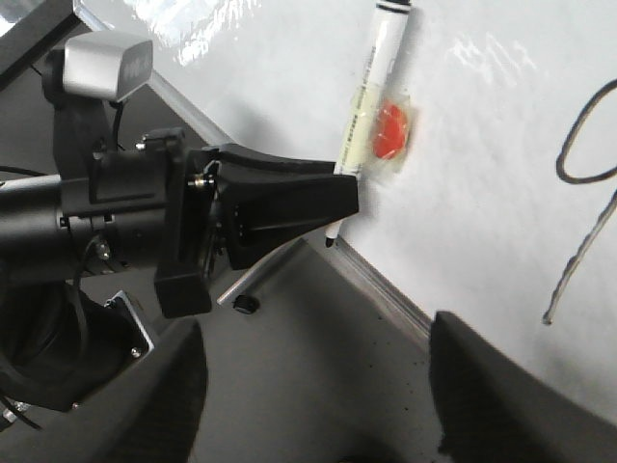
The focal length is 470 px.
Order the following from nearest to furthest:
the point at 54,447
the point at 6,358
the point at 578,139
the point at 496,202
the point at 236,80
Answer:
the point at 54,447 < the point at 578,139 < the point at 496,202 < the point at 6,358 < the point at 236,80

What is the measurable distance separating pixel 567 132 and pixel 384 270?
0.12 metres

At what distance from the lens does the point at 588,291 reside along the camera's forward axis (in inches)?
7.34

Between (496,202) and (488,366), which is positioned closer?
(488,366)

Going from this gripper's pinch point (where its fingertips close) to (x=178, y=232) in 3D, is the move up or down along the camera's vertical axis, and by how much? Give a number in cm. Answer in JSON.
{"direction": "up", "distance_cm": 2.7}

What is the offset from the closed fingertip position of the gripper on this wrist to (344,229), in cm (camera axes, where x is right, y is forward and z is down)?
(2.0, 18.0, -2.7)

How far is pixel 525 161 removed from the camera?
0.20 meters

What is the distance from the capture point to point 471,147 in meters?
0.22

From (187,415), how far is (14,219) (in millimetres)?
171

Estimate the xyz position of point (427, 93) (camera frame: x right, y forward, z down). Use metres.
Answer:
(0.057, 0.233, -0.063)

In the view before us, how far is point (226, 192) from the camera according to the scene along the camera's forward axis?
216 millimetres

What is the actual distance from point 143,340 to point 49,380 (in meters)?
0.13

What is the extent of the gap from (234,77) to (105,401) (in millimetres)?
336

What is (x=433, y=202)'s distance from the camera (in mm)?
239

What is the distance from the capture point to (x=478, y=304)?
8.93 inches

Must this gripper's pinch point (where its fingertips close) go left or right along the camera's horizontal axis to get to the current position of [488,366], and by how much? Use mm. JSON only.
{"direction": "right", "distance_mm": 31}

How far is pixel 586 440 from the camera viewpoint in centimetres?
6.3

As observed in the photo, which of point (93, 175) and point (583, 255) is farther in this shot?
point (93, 175)

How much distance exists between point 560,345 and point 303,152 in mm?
190

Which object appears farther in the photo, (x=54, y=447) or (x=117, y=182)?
(x=117, y=182)

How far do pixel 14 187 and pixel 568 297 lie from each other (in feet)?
0.83

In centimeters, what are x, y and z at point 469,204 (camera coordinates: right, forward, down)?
(7.4, 22.2, -0.8)

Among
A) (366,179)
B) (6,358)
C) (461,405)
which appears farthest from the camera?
(6,358)

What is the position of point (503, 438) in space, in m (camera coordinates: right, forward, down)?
(0.029, 0.073, 0.033)

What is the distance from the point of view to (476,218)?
0.22m

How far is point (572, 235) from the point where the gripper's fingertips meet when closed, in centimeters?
12.7

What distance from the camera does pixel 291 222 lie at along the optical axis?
0.758ft
